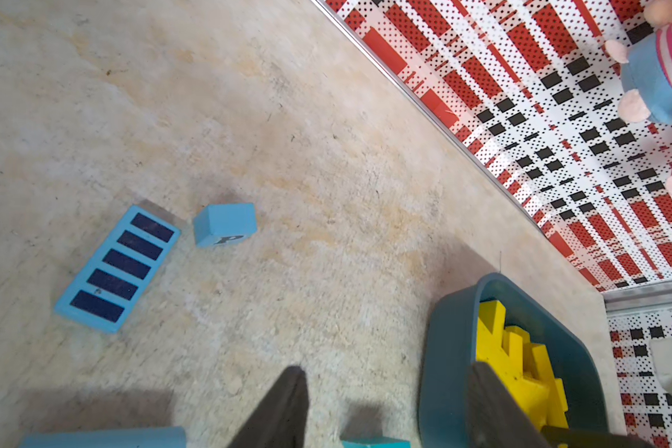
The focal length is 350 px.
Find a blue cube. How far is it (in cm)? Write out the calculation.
Location: (224, 223)
Opposite edges: (194, 228), (256, 220)
Apparent size = √((256 - 194)² + (228 - 220)²) = 63 px
Physical size ≈ 3.8 cm
Depth = focal length × physical size / apparent size = 350 × 3.8 / 63 = 21.1 cm
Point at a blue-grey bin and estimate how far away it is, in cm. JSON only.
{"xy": [450, 343], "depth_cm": 29.7}
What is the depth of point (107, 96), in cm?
22.0
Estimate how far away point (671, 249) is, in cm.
64.1
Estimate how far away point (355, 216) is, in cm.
32.9
